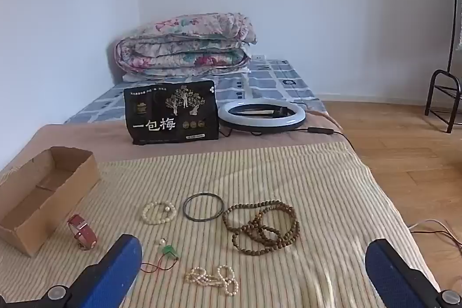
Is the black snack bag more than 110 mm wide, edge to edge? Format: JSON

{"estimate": true}

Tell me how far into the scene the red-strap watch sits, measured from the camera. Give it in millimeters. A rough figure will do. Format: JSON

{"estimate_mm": 336}

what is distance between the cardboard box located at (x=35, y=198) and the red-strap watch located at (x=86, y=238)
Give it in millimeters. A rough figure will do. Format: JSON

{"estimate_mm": 250}

